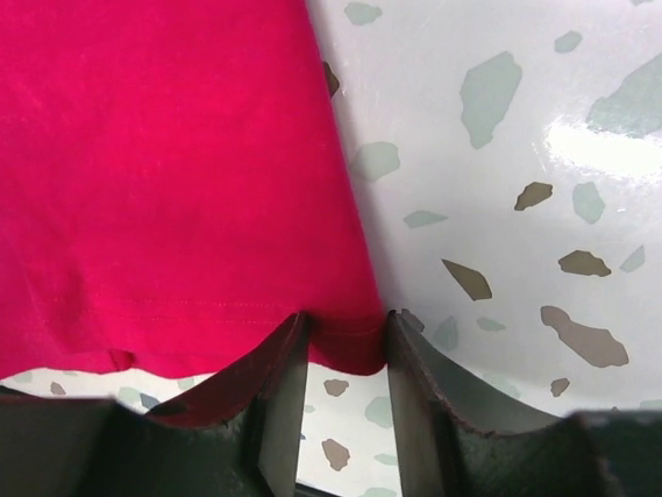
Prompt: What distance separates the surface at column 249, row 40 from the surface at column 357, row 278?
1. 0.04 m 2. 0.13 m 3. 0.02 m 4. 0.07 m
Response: 4

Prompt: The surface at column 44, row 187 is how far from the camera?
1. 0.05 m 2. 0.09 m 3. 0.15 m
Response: 3

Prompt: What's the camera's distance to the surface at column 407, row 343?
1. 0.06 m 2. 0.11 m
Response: 2

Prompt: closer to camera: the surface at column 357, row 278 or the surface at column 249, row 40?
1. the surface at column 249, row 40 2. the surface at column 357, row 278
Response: 1

